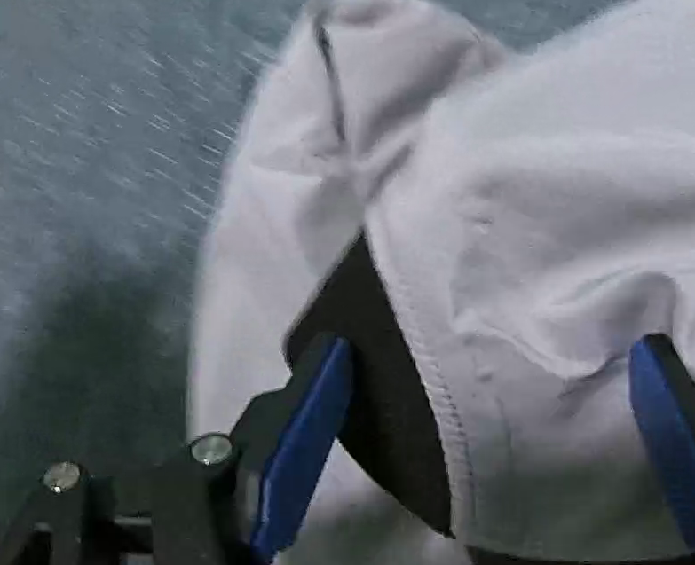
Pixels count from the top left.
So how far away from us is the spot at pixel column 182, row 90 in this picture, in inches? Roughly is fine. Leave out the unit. 10
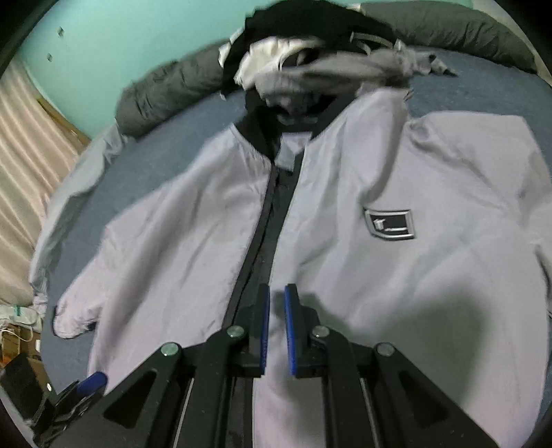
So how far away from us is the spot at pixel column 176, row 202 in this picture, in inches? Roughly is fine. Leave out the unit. 8
